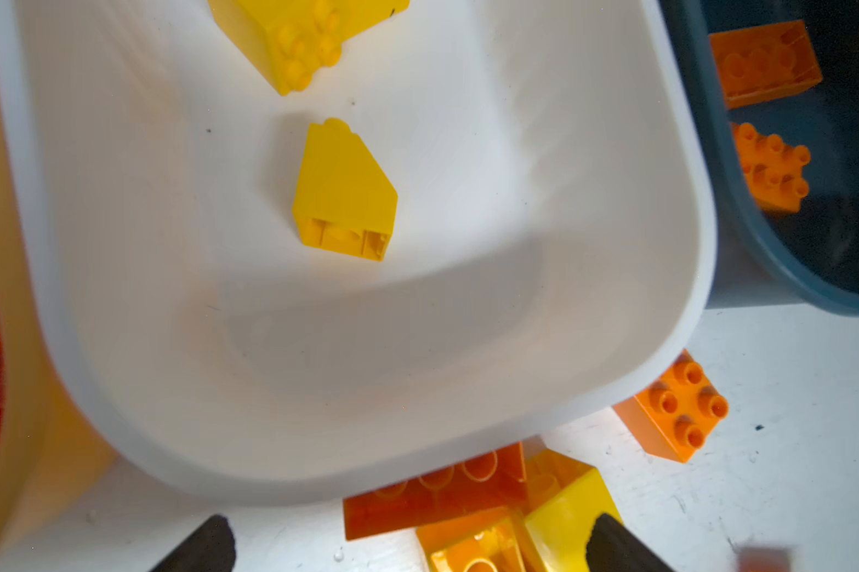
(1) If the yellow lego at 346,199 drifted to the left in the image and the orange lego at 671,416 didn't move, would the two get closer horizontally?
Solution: No.
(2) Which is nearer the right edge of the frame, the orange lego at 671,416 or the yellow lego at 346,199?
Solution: The orange lego.
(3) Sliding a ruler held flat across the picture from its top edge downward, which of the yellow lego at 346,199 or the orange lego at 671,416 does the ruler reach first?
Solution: The yellow lego.
